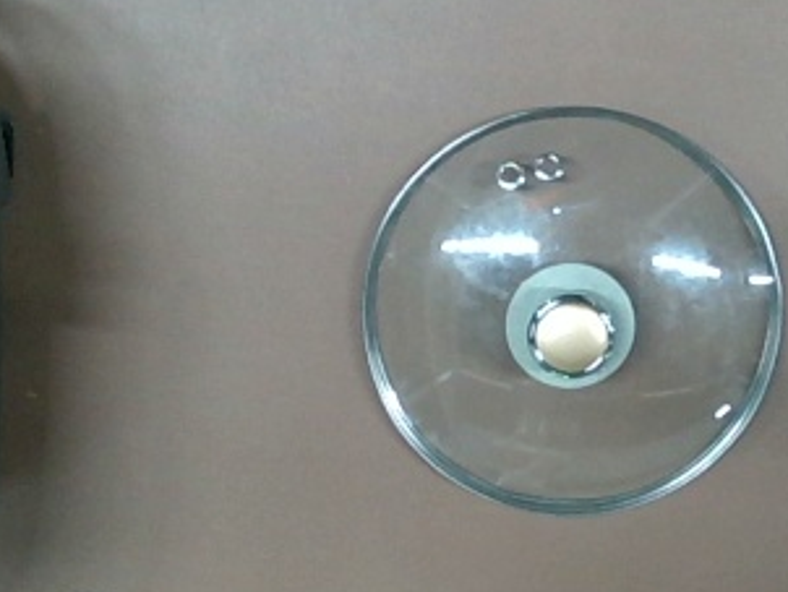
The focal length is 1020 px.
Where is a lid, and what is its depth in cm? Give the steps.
Location: (572, 296)
Edge pixels: (363, 310), (781, 310)
Apparent span = 781 − 363 = 418 px
True span ≈ 24.3 cm
Depth = focal length × true span / apparent span = 1020 × 24.3 / 418 = 59.3 cm
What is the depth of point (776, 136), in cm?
57.0
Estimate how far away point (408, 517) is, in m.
0.619
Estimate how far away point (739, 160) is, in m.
0.573
